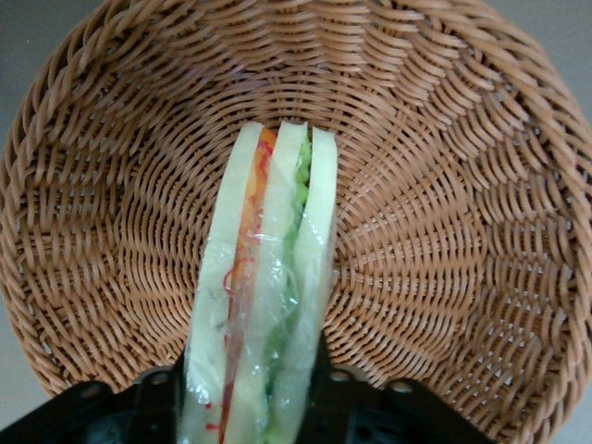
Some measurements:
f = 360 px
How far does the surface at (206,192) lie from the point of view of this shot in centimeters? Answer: 20.5
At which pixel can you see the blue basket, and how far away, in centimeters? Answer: Not in the image
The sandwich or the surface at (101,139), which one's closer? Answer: sandwich
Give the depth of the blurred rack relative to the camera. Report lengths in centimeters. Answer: Can't see any blurred rack
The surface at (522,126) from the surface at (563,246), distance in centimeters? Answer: 5.6
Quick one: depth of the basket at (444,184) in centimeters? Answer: 18.8
